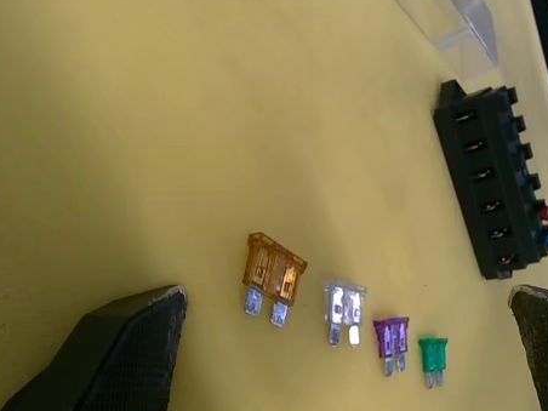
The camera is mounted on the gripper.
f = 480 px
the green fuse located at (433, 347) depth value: 0.180 m.
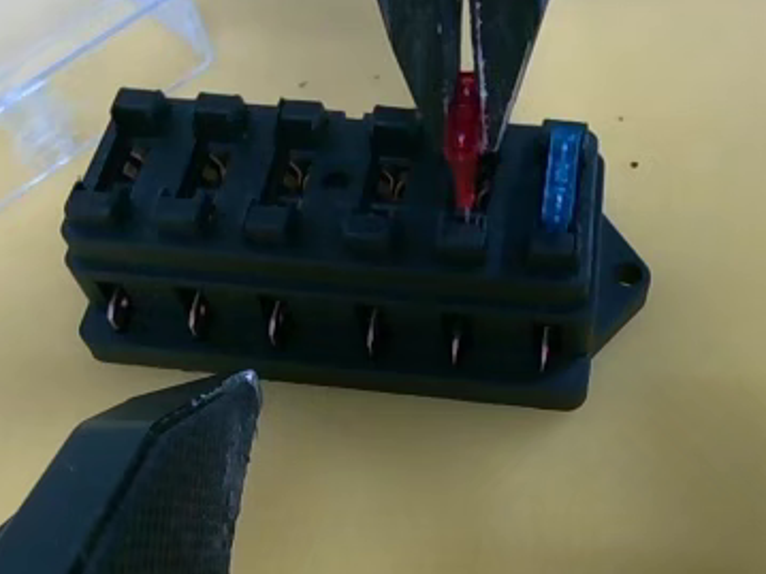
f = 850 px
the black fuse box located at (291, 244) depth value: 0.135 m.
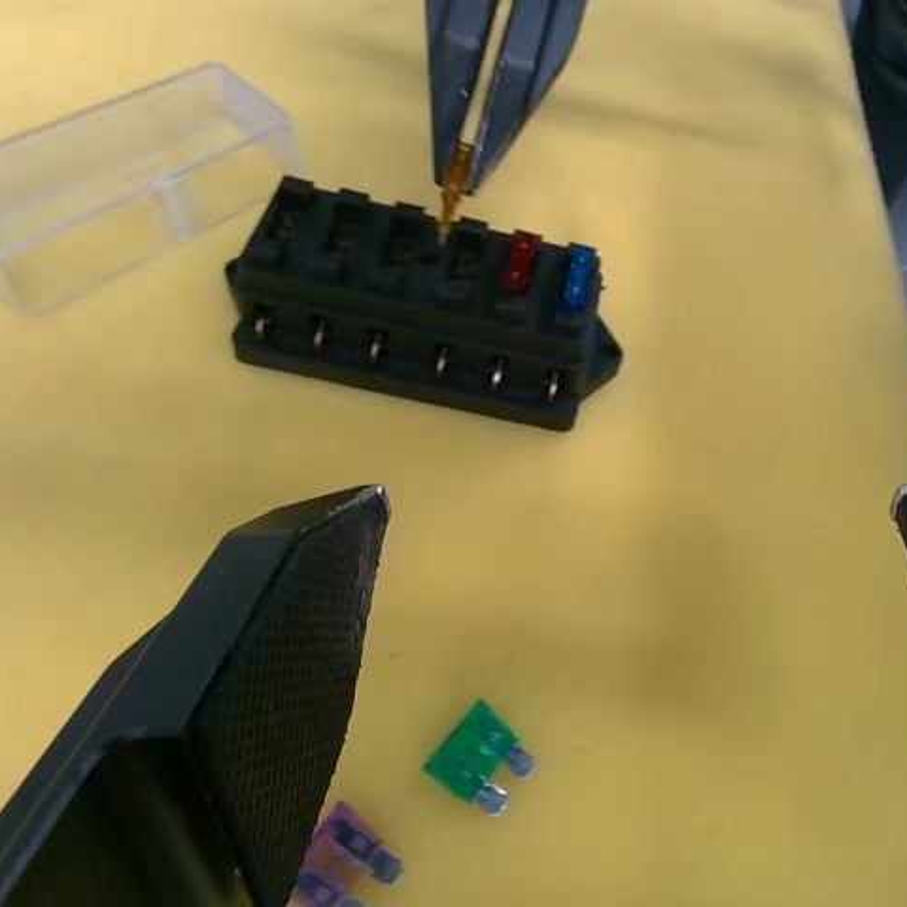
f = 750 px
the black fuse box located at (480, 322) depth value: 0.183 m.
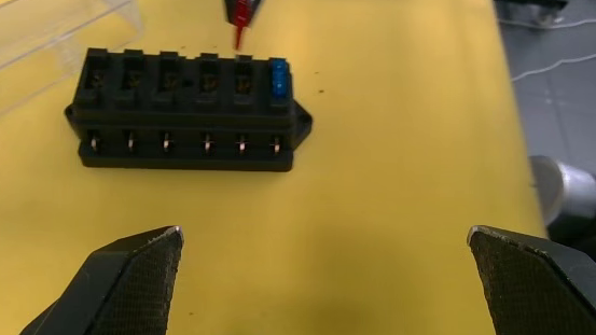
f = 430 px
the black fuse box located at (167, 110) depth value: 0.168 m.
